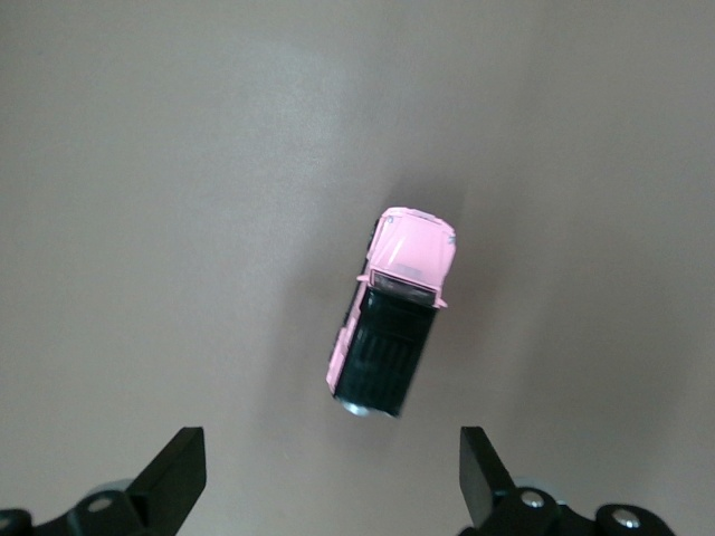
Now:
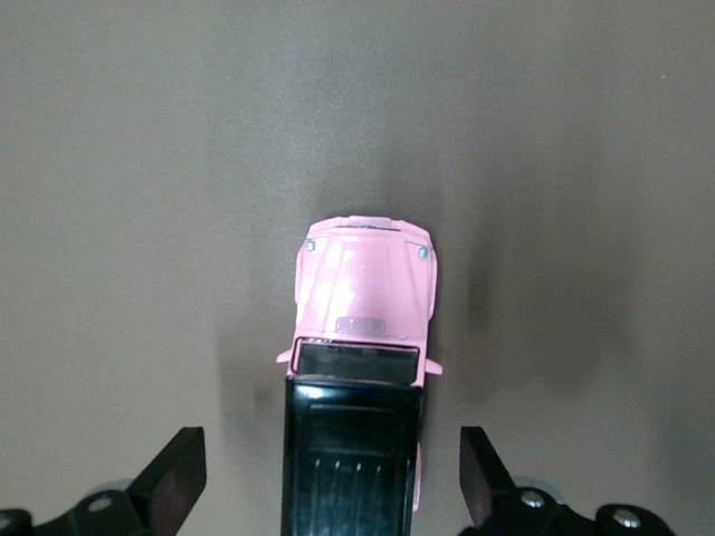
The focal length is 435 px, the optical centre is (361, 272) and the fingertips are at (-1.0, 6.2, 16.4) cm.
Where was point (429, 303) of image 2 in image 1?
[443, 267]
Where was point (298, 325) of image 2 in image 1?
[373, 262]
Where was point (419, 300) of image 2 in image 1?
[442, 265]
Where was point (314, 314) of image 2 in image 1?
[383, 259]
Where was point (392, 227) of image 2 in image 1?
[436, 221]
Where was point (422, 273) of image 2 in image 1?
[447, 251]
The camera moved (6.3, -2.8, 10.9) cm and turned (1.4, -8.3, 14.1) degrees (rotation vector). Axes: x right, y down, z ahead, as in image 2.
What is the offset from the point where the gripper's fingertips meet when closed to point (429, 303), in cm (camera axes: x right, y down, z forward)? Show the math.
In image 1: (443, 267)
Lens distortion: small
Corrected for the turn = (443, 267) rotated by (-1.4, 8.3, -14.1) degrees = (507, 249)
Parallax in x = 507 - 429 = 78 px
Pixels from centre = 507 - 361 = 146 px
Depth = (focal length * move right - pixels from centre * move ahead) / parallax = (435 * 6.3 - 146 * 10.9) / 78 = (2740.5 - 1591.4) / 78 = 1149.1 / 78 = 14.7 cm
Right of the camera = (x - centre x) * depth / focal length = (429 - 361) * 14.7 / 435 = 2.3 cm
Down from the camera = (y - centre y) * depth / focal length = (303 - 272) * 14.7 / 435 = 1.0 cm
From the fingertips = (right, down, depth) - fingertips = (2.3, 1.0, 14.7) - (-1.0, 6.2, 16.4) = (3.3, -5.2, -1.7) cm
Would closing now pinch that exact spot? no
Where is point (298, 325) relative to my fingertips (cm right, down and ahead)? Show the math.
In image 1: (373, 262)
Lens distortion: small
Corrected for the turn = (373, 262) rotated by (-1.4, 8.3, -14.1) degrees = (435, 262)
Parallax in x = 435 - 298 = 137 px
Pixels from centre = 435 - 361 = 74 px
Depth = (focal length * move right - pixels from centre * move ahead) / parallax = (435 * 6.3 - 74 * 10.9) / 137 = (2740.5 - 806.6) / 137 = 1933.9 / 137 = 14.1 cm
Right of the camera = (x - centre x) * depth / focal length = (298 - 361) * 14.1 / 435 = -2.0 cm
Down from the camera = (y - centre y) * depth / focal length = (325 - 272) * 14.1 / 435 = 1.7 cm
From the fingertips = (right, down, depth) - fingertips = (-2.0, 1.7, 14.1) - (-1.0, 6.2, 16.4) = (-1.0, -4.5, -2.3) cm
Would closing now pinch that exact spot? no
